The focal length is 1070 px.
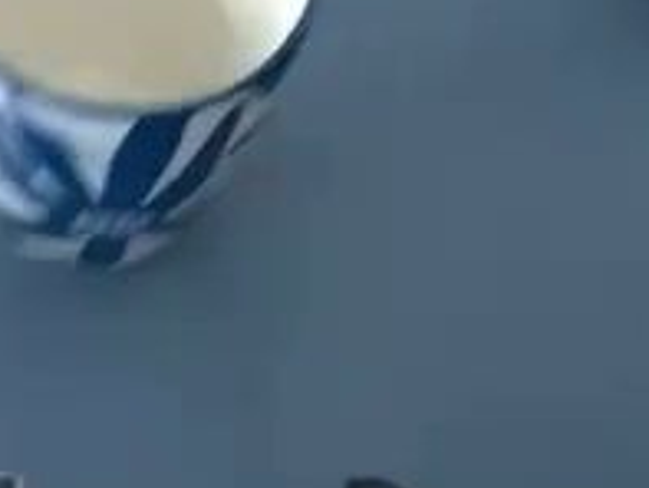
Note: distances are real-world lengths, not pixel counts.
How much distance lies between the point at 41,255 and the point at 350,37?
0.420ft

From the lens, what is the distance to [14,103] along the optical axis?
8.56 inches

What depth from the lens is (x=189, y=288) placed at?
31.6cm

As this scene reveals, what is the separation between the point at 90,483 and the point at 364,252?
109 mm

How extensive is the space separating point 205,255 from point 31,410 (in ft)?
0.231

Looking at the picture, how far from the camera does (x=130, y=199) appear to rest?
0.256m

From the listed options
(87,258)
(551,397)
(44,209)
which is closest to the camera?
(44,209)

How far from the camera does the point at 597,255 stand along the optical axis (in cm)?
35.6

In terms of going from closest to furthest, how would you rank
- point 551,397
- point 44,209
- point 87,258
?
point 44,209
point 87,258
point 551,397

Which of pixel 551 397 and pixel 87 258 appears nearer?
pixel 87 258

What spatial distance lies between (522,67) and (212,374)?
14.8 cm

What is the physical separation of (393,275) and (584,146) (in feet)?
0.263

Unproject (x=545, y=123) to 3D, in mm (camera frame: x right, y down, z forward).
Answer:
(67, -37, 369)

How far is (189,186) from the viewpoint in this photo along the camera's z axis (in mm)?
263

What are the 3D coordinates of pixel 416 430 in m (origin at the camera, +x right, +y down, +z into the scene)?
(0.025, 0.054, 0.319)

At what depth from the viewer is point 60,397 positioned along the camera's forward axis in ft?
0.963

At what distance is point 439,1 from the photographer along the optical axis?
376 millimetres

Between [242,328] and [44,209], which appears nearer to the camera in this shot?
[44,209]

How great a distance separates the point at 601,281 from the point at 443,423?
0.070 meters

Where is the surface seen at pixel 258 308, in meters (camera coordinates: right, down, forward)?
(-0.020, 0.019, 0.319)

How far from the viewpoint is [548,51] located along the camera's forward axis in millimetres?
379

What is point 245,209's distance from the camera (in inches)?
13.00
